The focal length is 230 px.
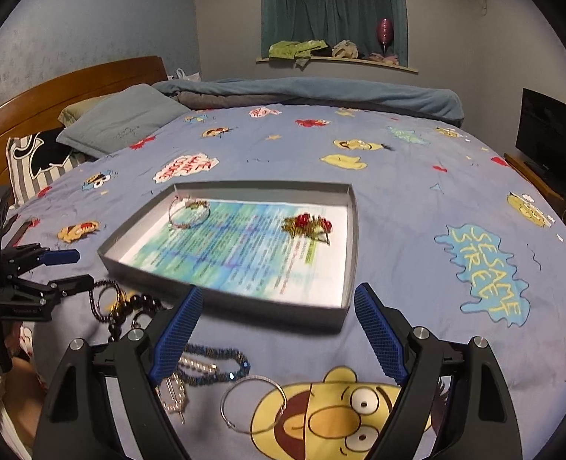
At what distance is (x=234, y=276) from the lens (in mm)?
226

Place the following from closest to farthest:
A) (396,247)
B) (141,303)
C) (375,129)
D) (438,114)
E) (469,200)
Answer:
(141,303)
(396,247)
(469,200)
(375,129)
(438,114)

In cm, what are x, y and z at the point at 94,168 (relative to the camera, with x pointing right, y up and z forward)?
(-65.8, 21.8, 57.8)

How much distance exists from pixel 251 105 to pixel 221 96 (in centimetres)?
20.0

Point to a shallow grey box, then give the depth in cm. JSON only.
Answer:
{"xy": [220, 301], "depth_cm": 17.7}

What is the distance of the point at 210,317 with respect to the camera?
188mm

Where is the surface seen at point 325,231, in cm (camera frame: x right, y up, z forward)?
(5.0, -0.2, 26.6)

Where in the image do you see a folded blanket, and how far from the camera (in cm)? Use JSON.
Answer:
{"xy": [316, 93], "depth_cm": 102.1}

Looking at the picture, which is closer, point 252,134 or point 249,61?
point 252,134

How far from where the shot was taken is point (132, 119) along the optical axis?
0.813 meters

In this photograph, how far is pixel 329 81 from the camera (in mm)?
1005

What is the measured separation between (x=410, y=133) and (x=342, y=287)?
0.685m

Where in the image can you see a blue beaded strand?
(220, 360)

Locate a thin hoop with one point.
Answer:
[255,405]

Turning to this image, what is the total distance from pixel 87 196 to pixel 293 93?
1.038 metres

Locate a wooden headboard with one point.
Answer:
(75, 86)

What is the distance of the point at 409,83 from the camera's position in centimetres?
165.4

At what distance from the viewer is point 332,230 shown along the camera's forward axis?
0.885 feet

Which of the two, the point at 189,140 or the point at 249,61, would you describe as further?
the point at 249,61

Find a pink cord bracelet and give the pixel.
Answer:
[188, 214]

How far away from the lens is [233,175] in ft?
1.410

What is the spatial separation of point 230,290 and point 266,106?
3.463 ft

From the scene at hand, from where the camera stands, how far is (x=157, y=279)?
187 mm
